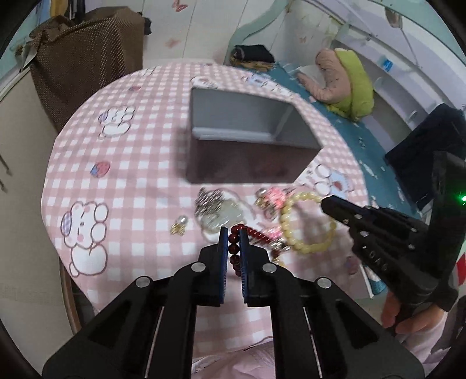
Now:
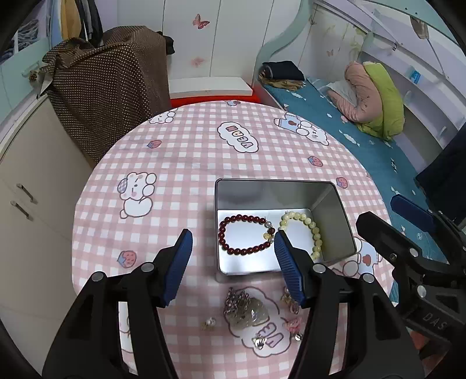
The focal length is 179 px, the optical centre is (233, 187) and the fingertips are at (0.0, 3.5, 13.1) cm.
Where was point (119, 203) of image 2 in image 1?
[98, 129]
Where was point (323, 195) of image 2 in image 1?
[285, 116]
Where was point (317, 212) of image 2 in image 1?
[280, 137]
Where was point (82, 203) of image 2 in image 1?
[63, 135]
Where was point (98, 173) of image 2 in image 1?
[80, 111]
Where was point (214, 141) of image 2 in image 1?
[188, 87]
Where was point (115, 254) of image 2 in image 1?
[89, 167]
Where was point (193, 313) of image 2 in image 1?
[163, 215]
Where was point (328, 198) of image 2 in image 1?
[290, 119]
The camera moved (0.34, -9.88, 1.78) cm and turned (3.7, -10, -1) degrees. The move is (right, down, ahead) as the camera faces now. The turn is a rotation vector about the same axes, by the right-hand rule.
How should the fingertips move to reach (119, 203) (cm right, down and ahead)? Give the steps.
Match in image 1: (98, 129)
Lens distortion: too large to triangulate
Depth ≈ 21.7 cm
Right of the camera ≈ -16.2 cm
Down from the camera ≈ 2.3 cm
Offset = (right, down, depth) - fingertips = (-16.2, 2.3, 21.7) - (0.0, 3.5, 13.1) = (-16.2, -1.2, 8.6) cm
Would the fingertips close on that exact spot? no
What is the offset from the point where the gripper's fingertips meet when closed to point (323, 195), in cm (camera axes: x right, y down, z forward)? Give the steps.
Match in image 1: (285, 116)
Lens distortion: too large to triangulate
Depth ≈ 21.3 cm
Right of the camera ≈ 11.7 cm
Down from the camera ≈ 1.0 cm
Offset = (right, down, depth) - fingertips = (11.7, 1.0, 21.3) - (0.0, 3.5, 13.1) = (11.7, -2.5, 8.2) cm
Would the fingertips close on that exact spot? no
